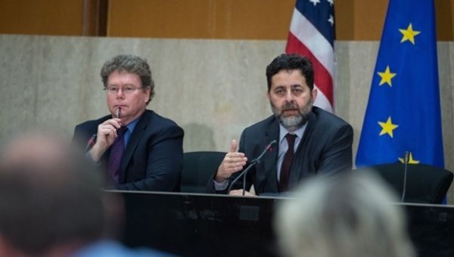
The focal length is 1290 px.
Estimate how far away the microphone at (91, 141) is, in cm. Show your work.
Edge pixels: (96, 134), (85, 151)
Real size across the view ≈ 10.6 cm
Size in pixels = sqrt((96 - 85)^2 + (151 - 134)^2) = 20 px
Distance = focal length * real size / size in pixels = 1290 * 10.6 / 20 = 683.7 cm
